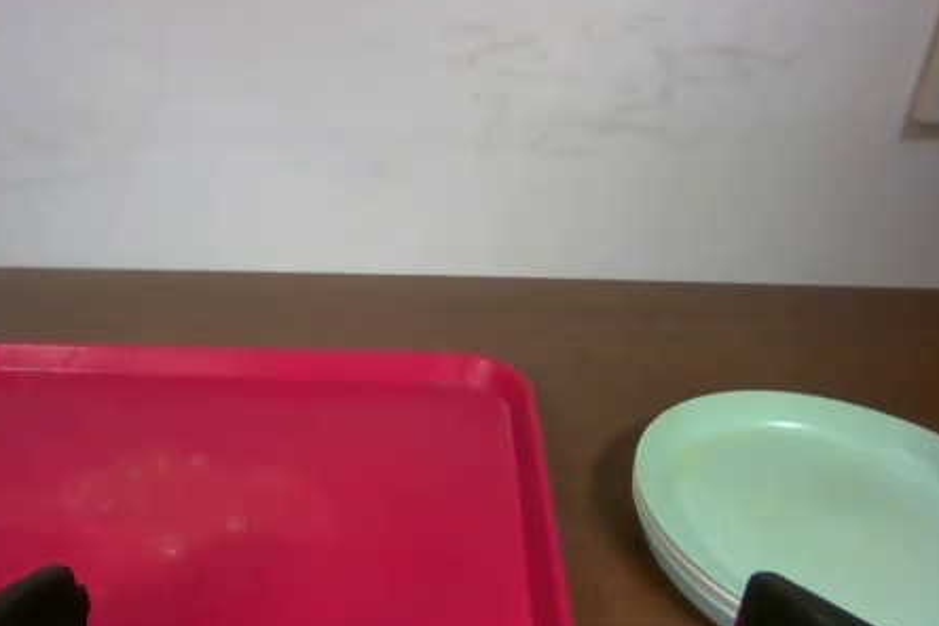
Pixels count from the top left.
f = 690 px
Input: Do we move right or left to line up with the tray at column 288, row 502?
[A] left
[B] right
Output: A
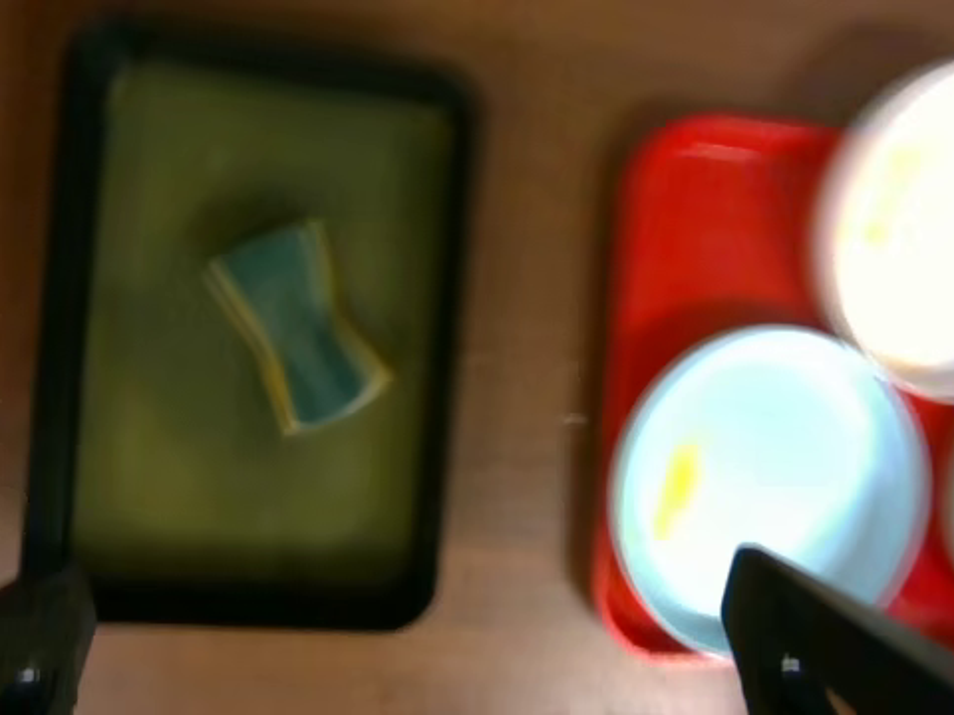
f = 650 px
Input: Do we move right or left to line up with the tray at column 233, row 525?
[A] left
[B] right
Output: A
